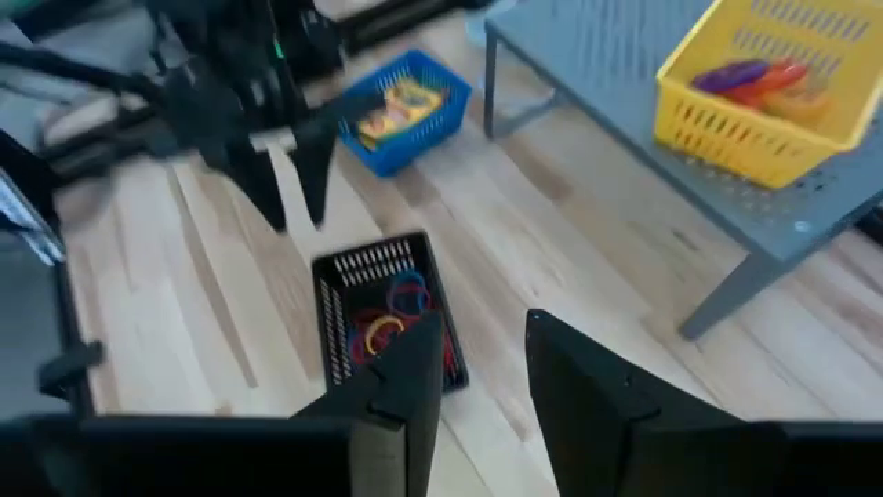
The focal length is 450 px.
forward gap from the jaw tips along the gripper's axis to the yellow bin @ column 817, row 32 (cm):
27
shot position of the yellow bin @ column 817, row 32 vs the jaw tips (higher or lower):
higher
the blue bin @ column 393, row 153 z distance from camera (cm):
51
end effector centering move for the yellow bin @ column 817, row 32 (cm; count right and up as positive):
27, 9
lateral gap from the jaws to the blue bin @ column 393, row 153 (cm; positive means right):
-7
